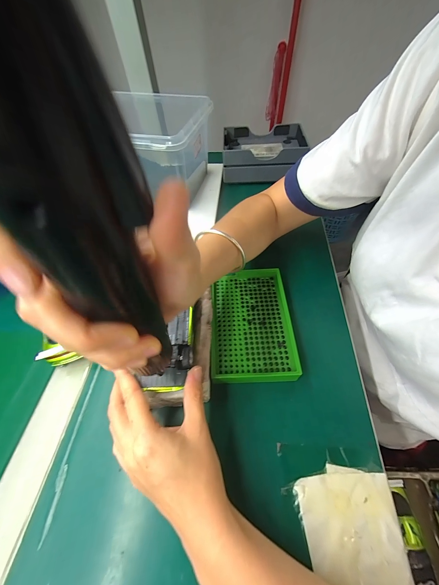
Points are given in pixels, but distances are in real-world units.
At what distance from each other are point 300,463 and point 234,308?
16.5 centimetres

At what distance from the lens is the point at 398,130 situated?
0.180 m

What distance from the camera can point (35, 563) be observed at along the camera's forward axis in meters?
0.177

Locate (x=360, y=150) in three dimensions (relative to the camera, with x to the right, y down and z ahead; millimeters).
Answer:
(122, -123, 198)

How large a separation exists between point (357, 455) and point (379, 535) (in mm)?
50

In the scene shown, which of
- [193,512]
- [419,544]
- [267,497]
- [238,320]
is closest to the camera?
[193,512]

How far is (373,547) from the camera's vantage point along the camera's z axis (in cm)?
17.5

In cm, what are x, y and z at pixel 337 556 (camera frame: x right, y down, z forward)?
(8.8, 19.8, 17.2)

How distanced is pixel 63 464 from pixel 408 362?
33.8 cm

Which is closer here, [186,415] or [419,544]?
[186,415]

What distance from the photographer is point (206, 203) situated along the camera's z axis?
421 millimetres

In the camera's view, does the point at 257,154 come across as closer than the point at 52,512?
No

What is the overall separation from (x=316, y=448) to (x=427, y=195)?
9.17 inches

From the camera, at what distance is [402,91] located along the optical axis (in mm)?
169

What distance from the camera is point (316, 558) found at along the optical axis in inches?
6.77

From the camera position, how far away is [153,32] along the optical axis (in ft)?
1.490

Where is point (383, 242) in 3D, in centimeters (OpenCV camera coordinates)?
(15.5, -4.8, 21.8)

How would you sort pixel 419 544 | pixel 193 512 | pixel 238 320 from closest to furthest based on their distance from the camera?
pixel 193 512, pixel 238 320, pixel 419 544

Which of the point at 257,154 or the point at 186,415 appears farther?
the point at 257,154

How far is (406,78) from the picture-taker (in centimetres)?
16.6

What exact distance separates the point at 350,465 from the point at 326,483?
28mm

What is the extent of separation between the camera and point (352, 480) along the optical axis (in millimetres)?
196

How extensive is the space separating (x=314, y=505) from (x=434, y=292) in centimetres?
20.1
